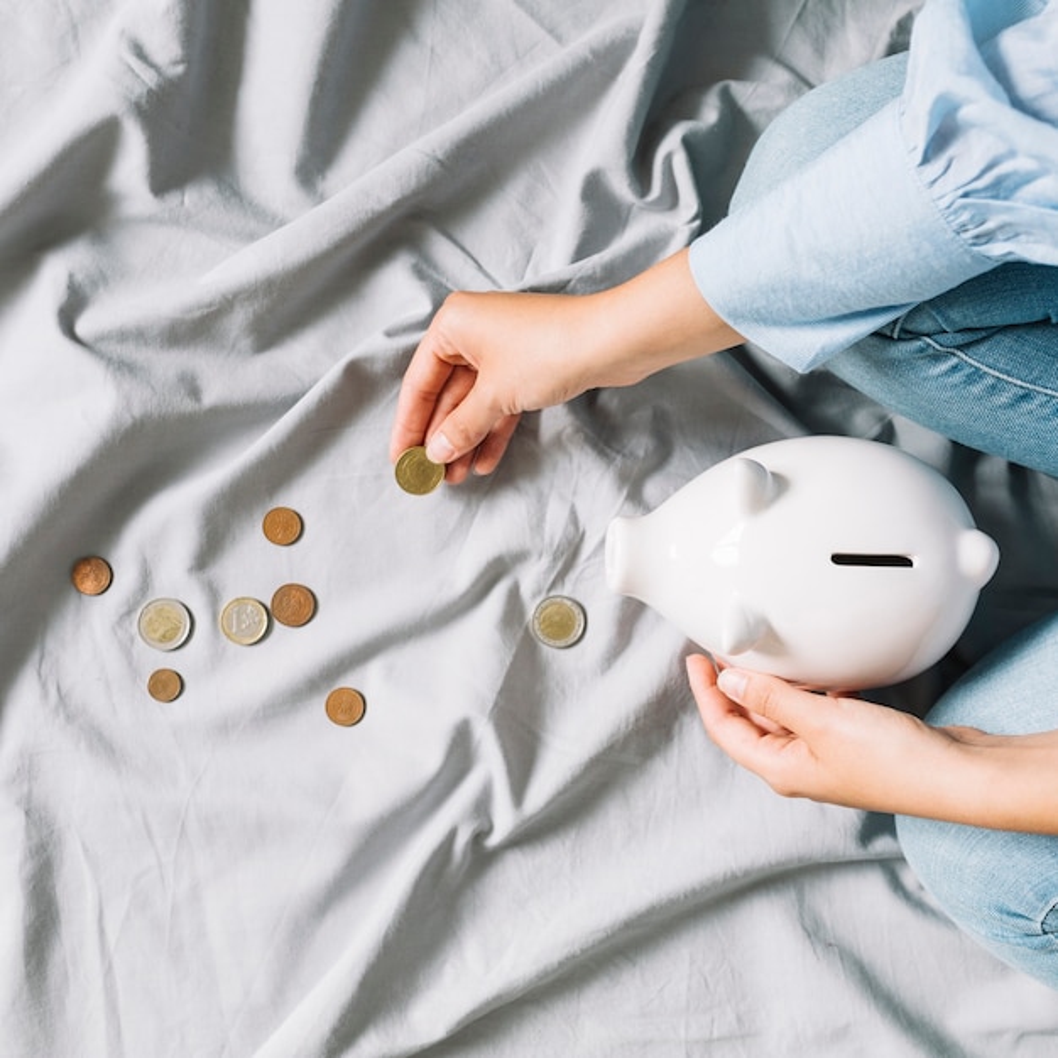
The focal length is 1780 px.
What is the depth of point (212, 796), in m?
0.854
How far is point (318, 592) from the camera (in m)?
0.875
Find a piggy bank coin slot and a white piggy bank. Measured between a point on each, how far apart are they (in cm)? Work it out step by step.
Piggy bank coin slot: pixel (872, 560), depth ≈ 75.9 cm
White piggy bank: pixel (810, 563), depth ≈ 75.0 cm
Gap in the image plane ≈ 2.8 cm
Depth gap = 75.9 − 75.0 = 0.9 cm
Distance = √(gap in the image plane² + depth gap²) = √(2.8² + 0.9²) = 2.9 cm
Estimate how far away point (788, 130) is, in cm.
81.0
